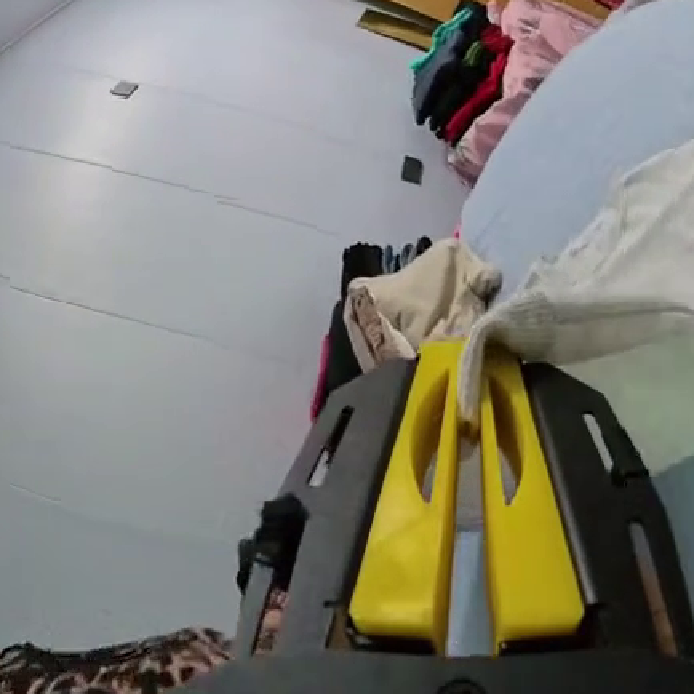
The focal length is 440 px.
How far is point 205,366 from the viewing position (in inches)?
55.39

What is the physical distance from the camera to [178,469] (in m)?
1.255

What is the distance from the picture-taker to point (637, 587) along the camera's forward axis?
2.04 inches

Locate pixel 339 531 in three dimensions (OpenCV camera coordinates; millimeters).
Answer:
(-2, 31, 73)

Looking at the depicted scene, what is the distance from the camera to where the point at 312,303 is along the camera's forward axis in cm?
160.6

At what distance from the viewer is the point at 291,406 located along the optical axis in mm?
1423

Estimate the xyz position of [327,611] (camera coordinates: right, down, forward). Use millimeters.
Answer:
(-5, 40, 61)

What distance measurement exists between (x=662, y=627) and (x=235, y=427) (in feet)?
4.515

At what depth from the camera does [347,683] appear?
4.6cm

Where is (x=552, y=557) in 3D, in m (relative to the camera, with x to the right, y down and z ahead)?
(0.031, 0.034, 0.060)

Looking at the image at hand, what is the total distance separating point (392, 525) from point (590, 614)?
36mm

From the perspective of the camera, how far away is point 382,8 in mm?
2774

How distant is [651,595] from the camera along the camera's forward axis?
0.165ft

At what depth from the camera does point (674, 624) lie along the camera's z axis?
0.150 feet

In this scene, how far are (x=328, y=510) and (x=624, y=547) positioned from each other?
0.052 meters

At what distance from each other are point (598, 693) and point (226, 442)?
53.87 inches
